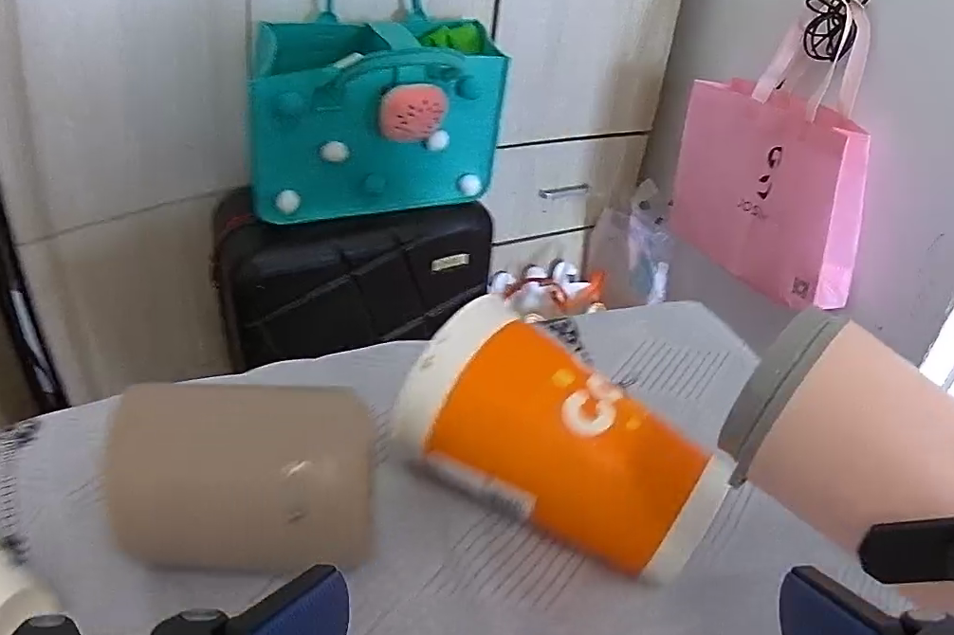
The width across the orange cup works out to 0.070 meters.
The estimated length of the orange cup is 0.137 meters.
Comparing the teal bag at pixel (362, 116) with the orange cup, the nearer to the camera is the orange cup.
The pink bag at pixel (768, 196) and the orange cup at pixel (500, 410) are 0.759 meters apart.
